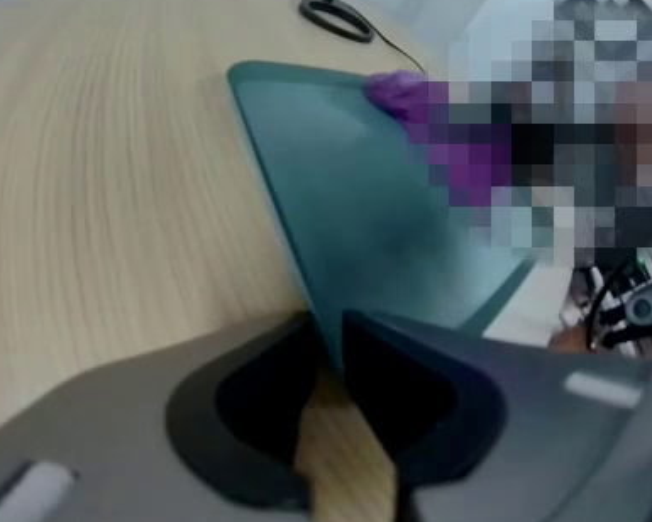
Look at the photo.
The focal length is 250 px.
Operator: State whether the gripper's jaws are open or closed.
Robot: The jaws look nearly closed, with only a narrow gap between their tips.
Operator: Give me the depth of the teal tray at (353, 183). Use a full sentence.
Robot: The distance between the lens and the teal tray at (353, 183) is 16.3 cm.
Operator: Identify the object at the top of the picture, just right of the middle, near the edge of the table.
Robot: It is a black ring-shaped object with what looks like a thin dark cord trailing from it.
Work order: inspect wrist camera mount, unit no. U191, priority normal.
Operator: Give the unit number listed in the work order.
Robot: U191
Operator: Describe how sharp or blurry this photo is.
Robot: Somewhat blurry, partly pixelated
